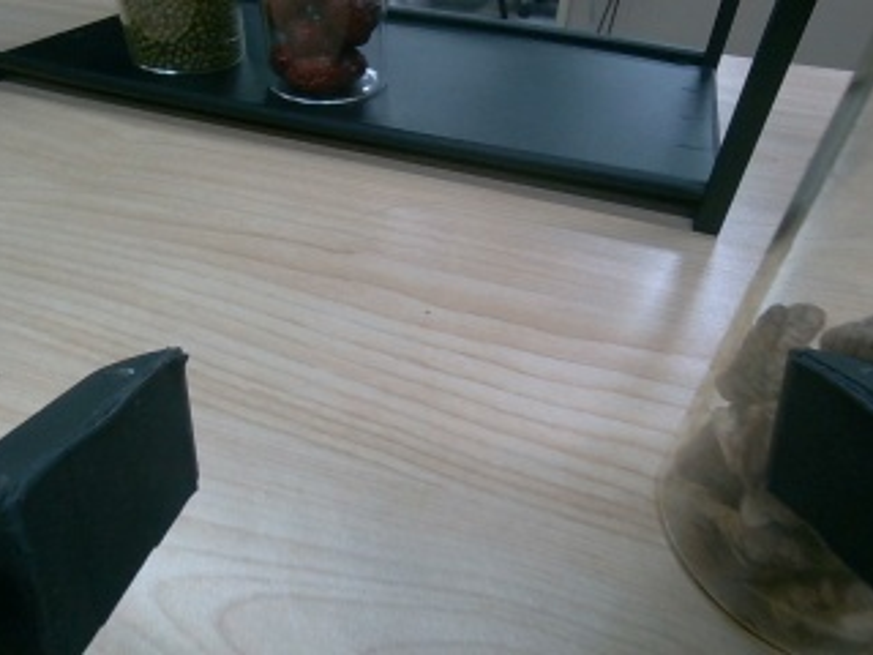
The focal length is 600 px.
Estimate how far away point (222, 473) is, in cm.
14.5
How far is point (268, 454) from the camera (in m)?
0.150
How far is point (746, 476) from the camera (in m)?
0.110
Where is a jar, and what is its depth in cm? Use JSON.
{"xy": [184, 34], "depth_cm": 31.3}
